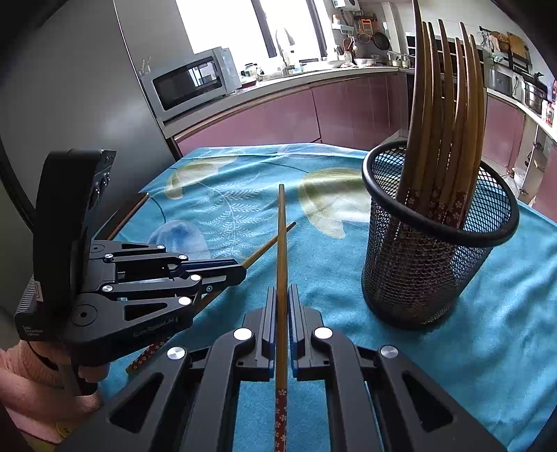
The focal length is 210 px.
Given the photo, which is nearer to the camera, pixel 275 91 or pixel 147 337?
pixel 147 337

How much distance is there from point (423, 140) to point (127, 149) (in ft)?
2.130

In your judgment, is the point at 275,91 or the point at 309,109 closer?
the point at 275,91

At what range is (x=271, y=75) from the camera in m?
1.188

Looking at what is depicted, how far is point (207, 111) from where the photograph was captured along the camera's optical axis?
640mm

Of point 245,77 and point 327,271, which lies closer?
point 327,271

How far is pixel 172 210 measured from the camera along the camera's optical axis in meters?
0.307

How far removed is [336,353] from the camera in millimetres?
67

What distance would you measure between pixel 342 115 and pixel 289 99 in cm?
46.9

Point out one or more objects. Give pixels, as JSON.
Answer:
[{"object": "windows", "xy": [222, 24]}]

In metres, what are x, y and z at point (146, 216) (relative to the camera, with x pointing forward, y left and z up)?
(0.328, 0.240, 0.045)

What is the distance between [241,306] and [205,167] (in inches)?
12.43

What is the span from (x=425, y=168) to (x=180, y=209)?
1.036 feet

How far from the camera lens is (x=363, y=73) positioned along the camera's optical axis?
106.4cm

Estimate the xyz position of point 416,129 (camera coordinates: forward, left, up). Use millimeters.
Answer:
(97, -83, 68)

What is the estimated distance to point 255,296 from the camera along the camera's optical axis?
174mm

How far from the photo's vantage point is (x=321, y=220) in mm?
215

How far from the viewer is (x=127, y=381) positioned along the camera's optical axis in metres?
0.130
